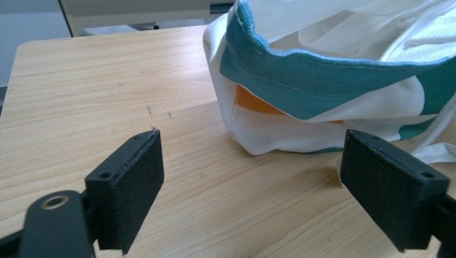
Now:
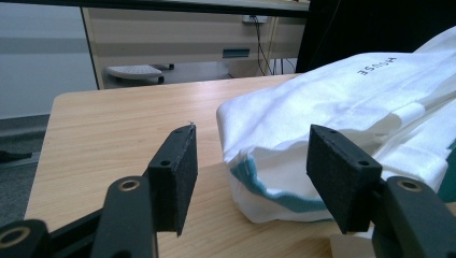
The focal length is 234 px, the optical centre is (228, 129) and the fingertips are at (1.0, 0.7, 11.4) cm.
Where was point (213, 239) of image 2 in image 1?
[207, 174]
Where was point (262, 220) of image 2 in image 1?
[262, 152]
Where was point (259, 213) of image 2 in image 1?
[258, 145]
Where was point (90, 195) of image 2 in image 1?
[66, 138]
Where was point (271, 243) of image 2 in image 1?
[272, 175]
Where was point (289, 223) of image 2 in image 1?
[292, 154]
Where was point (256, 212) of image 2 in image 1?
[255, 144]
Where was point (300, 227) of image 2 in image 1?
[303, 158]
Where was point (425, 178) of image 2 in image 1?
out of view
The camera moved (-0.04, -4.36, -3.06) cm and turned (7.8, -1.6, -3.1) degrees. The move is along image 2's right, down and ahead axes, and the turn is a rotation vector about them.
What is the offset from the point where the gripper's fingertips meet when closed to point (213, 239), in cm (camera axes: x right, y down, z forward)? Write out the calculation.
Match in image 1: (207, 174)
Lens distortion: small
Without the rotation = (207, 174) rotated by (-7.8, 1.6, 3.1) degrees = (210, 207)
Parallax in y = 207 - 239 = -32 px
Pixels from centre = 207 - 129 = 78 px
Depth = (focal length · move down - pixels from centre · move ahead) / parallax = (234 · (-4.36) - 78 · (-3.06)) / (-32) = (-1020.24 - (-238.68)) / (-32) = -781.56 / (-32) = 24.4 cm
Right of the camera = (x - centre x) · depth / focal length = (213 - 228) · 24.4 / 234 = -1.6 cm
Down from the camera = (y - centre y) · depth / focal length = (239 - 129) · 24.4 / 234 = 11.5 cm
Offset = (right, down, depth) - fingertips = (-1.6, 11.5, 24.4) - (1.0, 0.7, 11.4) = (-2.6, 10.8, 13.0) cm
Between the fingers? no
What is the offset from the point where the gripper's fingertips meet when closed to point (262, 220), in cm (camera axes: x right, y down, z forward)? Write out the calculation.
Match in image 1: (262, 152)
Lens distortion: small
Without the rotation = (262, 152) rotated by (-7.8, 1.6, 3.1) degrees = (267, 187)
Parallax in y = 187 - 220 = -33 px
Pixels from centre = 187 - 129 = 58 px
Depth = (focal length · move down - pixels from centre · move ahead) / parallax = (234 · (-4.36) - 58 · (-3.06)) / (-33) = (-1020.24 - (-177.48)) / (-33) = -842.76 / (-33) = 25.5 cm
Right of the camera = (x - centre x) · depth / focal length = (262 - 228) · 25.5 / 234 = 3.7 cm
Down from the camera = (y - centre y) · depth / focal length = (220 - 129) · 25.5 / 234 = 9.9 cm
Offset = (right, down, depth) - fingertips = (3.7, 9.9, 25.5) - (1.0, 0.7, 11.4) = (2.7, 9.2, 14.1) cm
Between the fingers? no
